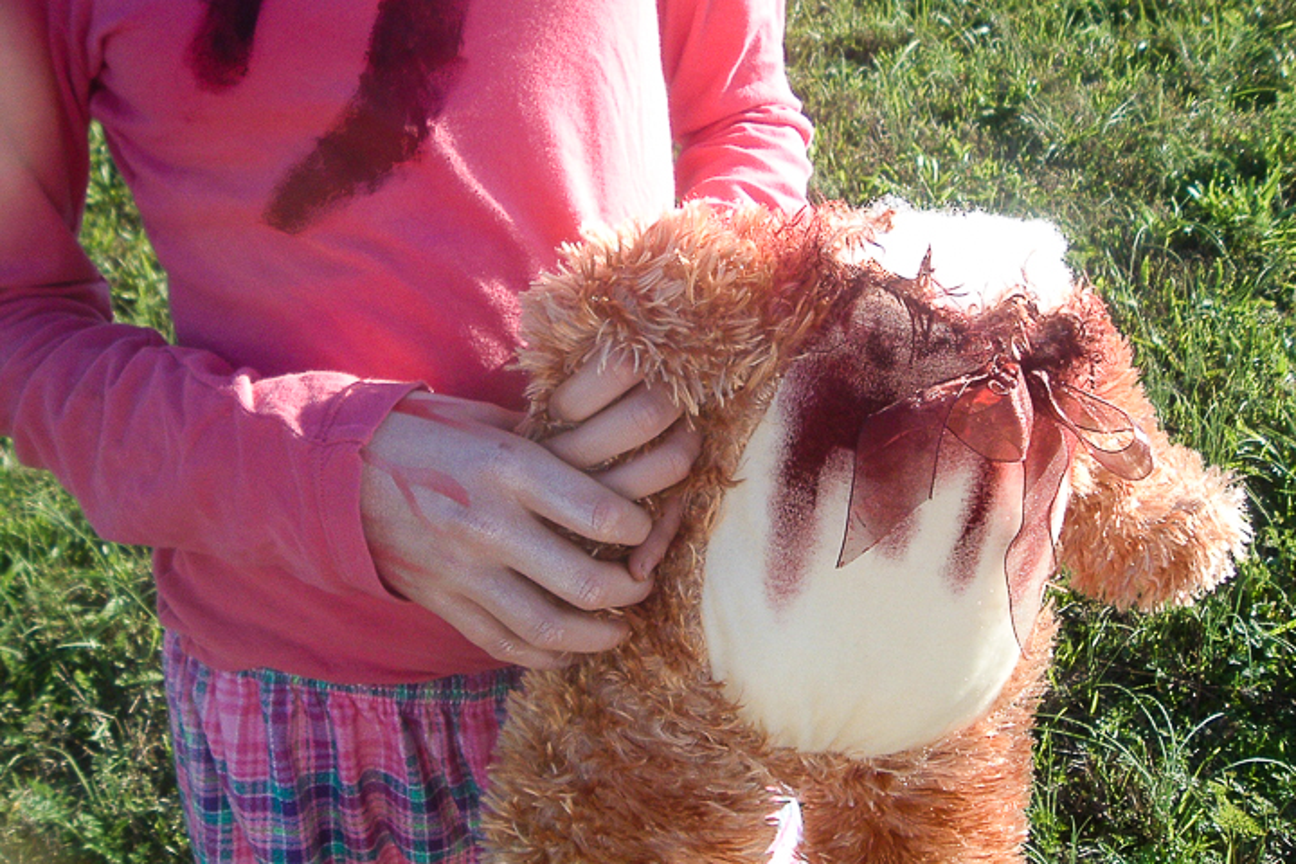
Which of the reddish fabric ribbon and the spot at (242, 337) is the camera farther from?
The spot at (242, 337)
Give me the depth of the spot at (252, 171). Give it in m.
0.737 m
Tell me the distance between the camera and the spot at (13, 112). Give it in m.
0.746 m
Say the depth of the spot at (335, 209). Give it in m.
0.735 m
